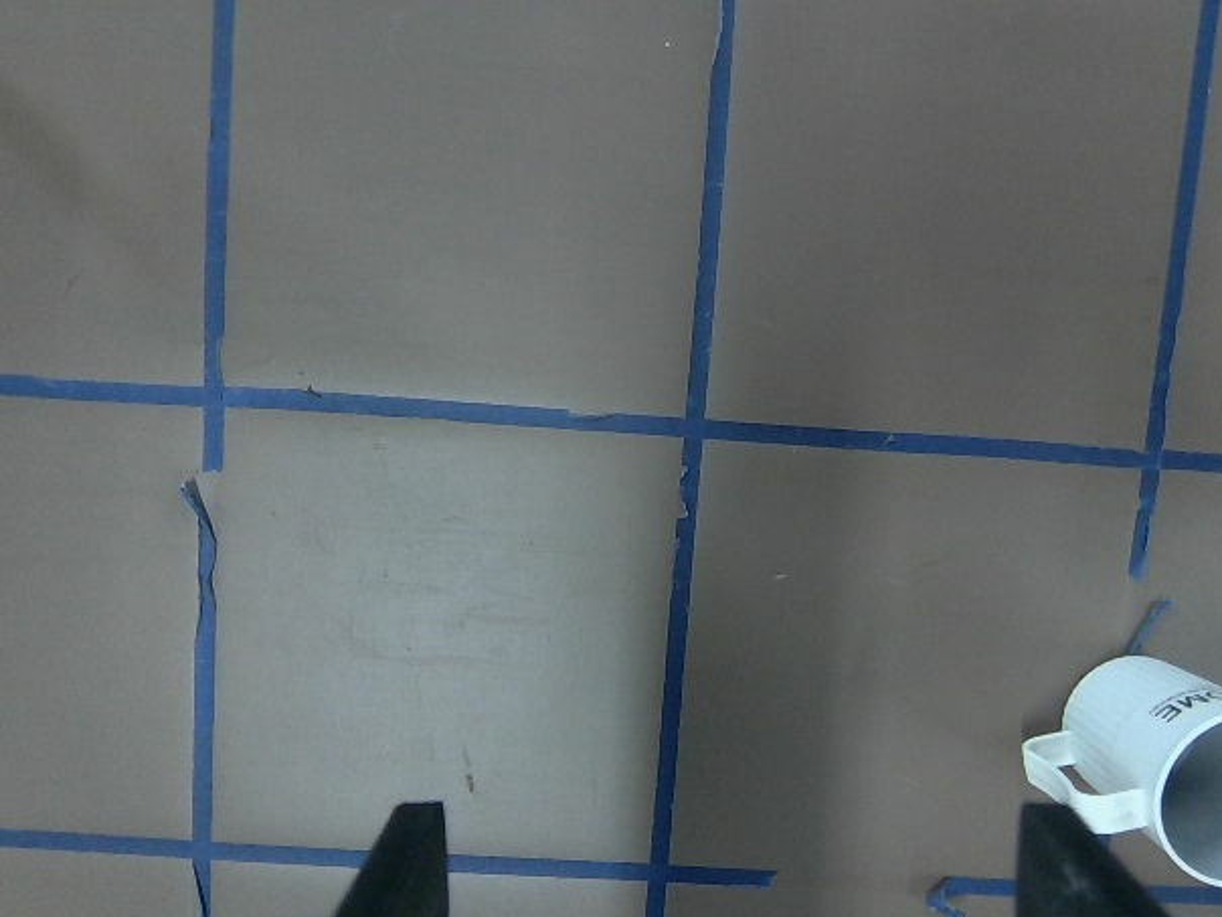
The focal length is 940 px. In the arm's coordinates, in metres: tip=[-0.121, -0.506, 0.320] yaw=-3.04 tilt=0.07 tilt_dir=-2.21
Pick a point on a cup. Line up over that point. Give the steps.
Cup: pixel (1129, 729)
Where the gripper would land: (651, 562)
Offset right in the image ≈ 0.220 m
Offset up in the image ≈ -0.077 m
Image right, in the arm's axes = (cos(yaw), sin(yaw)) = (cos(-3.04), sin(-3.04)) = (-0.995, -0.101)
Image up, in the arm's axes = (-sin(yaw), cos(yaw)) = (0.101, -0.995)
Move = offset right × image right + offset up × image up = 0.220 × (-0.995, -0.101) + (-0.077) × (0.101, -0.995) = (-0.227, 0.054) m
Goal = tip + move = (-0.121, -0.506) + (-0.227, 0.054) = (-0.348, -0.452) m
Length of the move = √((-0.227)² + 0.054²) = 0.233 m
Lined up to begin with (within 0.02 m)? 0.233 ≥ 0.02, so no
